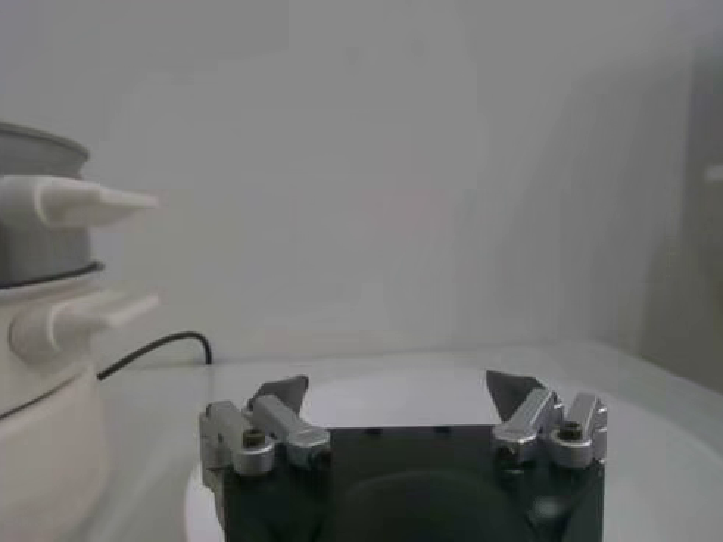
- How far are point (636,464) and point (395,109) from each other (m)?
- around 0.461 m
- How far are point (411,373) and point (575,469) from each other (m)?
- around 0.366 m
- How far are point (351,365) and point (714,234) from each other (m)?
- around 0.550 m
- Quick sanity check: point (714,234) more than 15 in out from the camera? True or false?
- true
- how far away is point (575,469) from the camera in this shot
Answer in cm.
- around 14.0 cm
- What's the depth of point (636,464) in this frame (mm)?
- around 317 mm
